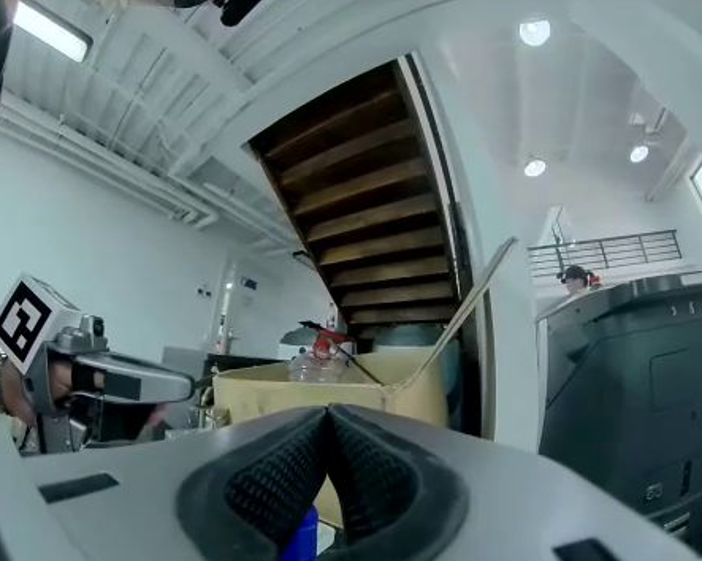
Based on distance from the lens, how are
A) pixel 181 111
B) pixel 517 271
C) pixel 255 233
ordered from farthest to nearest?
pixel 255 233 → pixel 181 111 → pixel 517 271

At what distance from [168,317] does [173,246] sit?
2.726 ft

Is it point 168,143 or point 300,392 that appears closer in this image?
point 300,392

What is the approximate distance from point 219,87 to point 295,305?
3.185 meters

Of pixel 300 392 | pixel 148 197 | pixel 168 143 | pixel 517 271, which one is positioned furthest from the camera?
pixel 148 197

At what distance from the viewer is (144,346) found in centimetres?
192.2

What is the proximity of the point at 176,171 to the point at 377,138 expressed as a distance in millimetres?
1743

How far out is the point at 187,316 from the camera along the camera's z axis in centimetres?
241.9

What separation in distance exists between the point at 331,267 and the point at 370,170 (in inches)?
40.26

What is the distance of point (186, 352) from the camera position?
976 millimetres

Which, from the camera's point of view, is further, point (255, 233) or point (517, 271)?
point (255, 233)

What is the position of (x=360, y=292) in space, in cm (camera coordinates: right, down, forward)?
(10.4, 12.9, 258.6)

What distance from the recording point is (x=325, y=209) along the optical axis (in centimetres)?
203.3

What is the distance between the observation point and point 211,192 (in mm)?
2167

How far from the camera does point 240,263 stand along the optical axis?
318.7cm

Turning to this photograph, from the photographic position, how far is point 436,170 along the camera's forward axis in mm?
1605

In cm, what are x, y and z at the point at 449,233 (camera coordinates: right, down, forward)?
(75.7, -36.0, 176.9)

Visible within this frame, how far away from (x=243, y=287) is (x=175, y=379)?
3329 mm

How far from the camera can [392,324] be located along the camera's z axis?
101.04 inches

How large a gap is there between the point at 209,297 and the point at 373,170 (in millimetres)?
2418

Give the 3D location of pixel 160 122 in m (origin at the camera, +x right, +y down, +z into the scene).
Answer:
(-1.620, -1.389, 1.489)

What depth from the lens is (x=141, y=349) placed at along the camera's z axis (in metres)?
1.885

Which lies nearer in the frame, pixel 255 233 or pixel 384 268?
pixel 384 268
